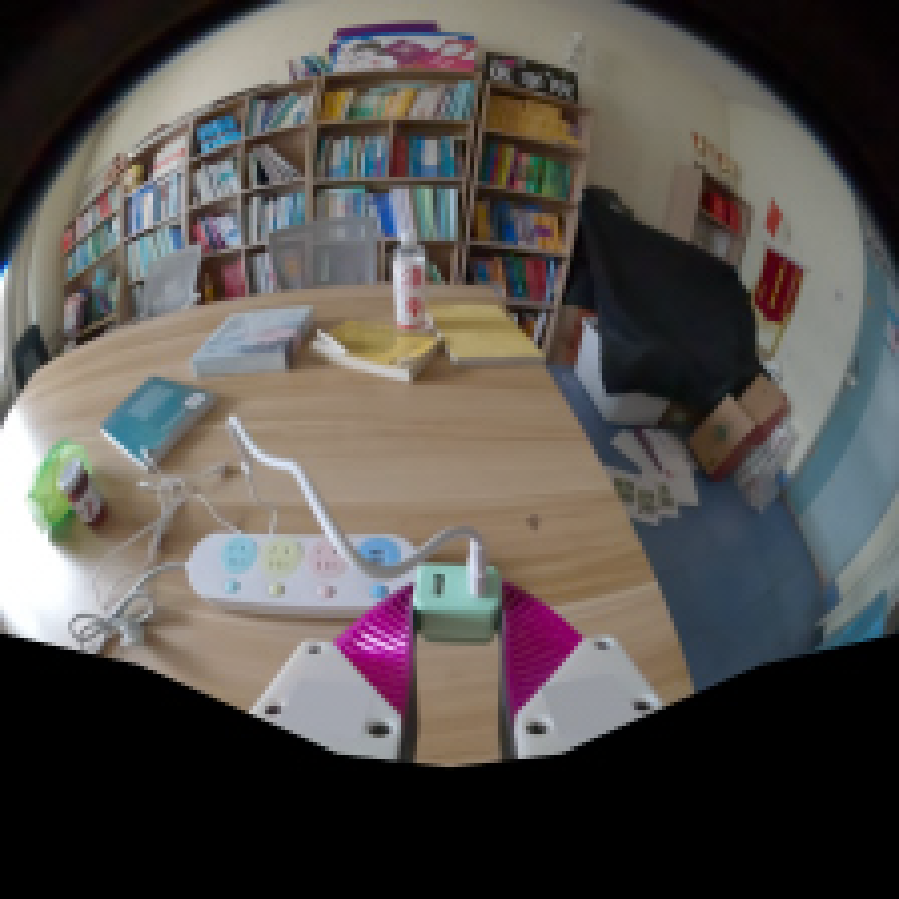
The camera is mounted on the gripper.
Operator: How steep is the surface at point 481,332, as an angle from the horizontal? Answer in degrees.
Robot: 0 deg
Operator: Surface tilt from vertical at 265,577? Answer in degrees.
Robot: 89 deg
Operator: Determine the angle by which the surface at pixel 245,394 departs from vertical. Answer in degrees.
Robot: 90 deg
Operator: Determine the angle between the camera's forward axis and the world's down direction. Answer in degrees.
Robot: 47 deg
